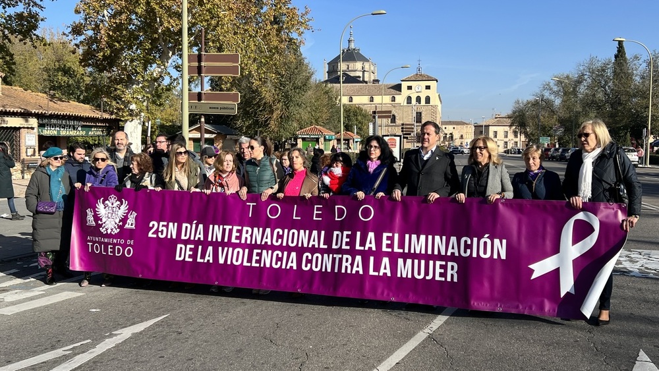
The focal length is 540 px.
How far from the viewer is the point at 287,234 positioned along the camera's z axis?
5.80 m

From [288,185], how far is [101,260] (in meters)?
2.46

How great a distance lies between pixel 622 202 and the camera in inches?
192

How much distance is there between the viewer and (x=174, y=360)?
4.21 metres

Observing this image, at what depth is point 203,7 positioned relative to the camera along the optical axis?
73.3 ft

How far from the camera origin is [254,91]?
41719 millimetres

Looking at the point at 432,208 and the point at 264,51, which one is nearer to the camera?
the point at 432,208

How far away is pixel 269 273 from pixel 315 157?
33.3ft

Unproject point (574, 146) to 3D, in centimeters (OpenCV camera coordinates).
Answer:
(2866, -454, 6322)

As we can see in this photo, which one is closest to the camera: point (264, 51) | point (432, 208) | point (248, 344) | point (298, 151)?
point (248, 344)

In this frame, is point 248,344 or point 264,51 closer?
point 248,344

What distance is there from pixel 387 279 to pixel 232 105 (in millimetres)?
7392

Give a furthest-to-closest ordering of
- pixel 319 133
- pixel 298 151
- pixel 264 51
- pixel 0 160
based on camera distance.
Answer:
pixel 319 133
pixel 264 51
pixel 0 160
pixel 298 151

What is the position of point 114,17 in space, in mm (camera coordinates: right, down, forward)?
(-8876, -6953, 22406)

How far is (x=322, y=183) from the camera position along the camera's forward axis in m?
6.22

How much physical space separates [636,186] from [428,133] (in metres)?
1.98

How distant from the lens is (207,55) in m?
12.1

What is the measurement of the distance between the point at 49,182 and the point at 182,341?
10.9 feet

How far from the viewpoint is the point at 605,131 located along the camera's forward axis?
199 inches

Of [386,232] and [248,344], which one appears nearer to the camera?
[248,344]

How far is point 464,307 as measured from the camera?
16.9 feet

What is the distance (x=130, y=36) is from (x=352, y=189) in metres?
19.9

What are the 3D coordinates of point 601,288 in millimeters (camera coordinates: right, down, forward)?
(2414, 913, 4809)
